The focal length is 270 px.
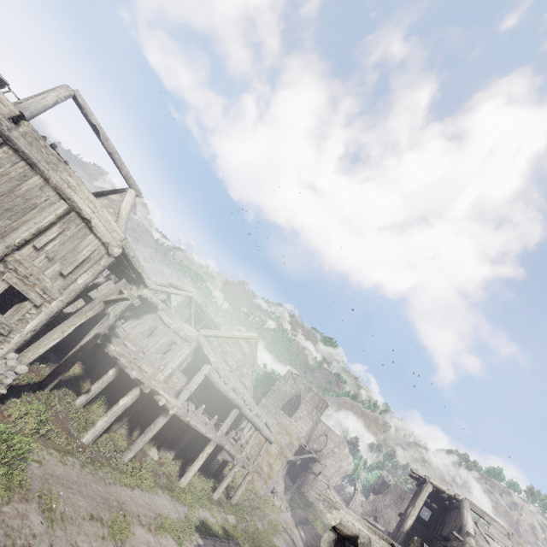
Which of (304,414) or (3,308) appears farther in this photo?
(304,414)

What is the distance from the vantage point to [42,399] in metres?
9.95

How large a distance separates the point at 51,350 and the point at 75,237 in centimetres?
850

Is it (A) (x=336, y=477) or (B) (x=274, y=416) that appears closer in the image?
(B) (x=274, y=416)

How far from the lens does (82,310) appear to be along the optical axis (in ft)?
28.8

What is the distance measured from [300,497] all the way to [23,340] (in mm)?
45304

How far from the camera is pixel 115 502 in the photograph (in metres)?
8.77

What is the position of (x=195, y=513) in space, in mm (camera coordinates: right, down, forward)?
(-3556, 10902, 12438)

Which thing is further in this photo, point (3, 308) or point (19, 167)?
point (3, 308)

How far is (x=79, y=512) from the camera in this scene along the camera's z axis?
7219 mm

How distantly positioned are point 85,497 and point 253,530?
15145mm

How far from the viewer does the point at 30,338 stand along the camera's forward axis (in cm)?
962

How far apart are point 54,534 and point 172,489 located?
840 centimetres

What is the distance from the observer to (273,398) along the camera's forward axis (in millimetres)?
32312

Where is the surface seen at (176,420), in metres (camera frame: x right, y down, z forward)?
(-5.71, 8.68, 16.11)

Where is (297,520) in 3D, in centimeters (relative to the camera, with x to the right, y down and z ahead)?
(263, 2669, 2950)

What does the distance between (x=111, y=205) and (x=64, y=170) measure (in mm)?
5021

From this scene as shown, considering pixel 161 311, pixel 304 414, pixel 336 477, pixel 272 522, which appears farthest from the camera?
pixel 336 477

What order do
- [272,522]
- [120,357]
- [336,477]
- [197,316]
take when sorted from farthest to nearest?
[336,477] → [197,316] → [272,522] → [120,357]

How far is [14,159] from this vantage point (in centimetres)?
806

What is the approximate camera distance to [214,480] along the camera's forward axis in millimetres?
18875

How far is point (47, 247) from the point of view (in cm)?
927

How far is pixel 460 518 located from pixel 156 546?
19753mm
